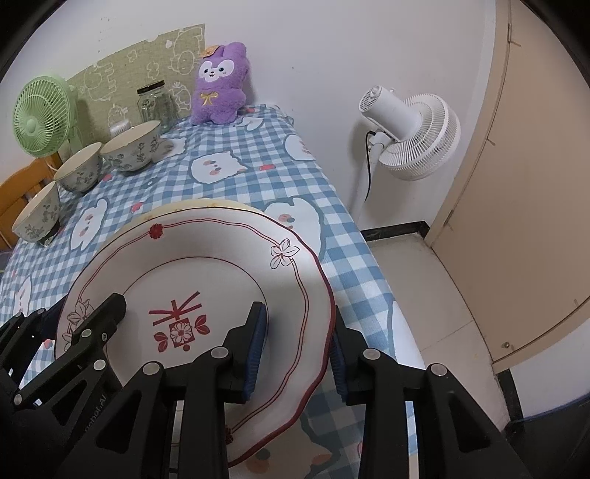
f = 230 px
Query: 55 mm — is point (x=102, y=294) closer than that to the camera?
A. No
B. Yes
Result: A. No
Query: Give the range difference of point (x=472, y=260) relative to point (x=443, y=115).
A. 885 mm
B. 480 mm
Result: B. 480 mm
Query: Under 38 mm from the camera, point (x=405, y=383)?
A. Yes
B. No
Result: B. No
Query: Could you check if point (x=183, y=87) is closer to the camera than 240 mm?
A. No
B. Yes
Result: A. No
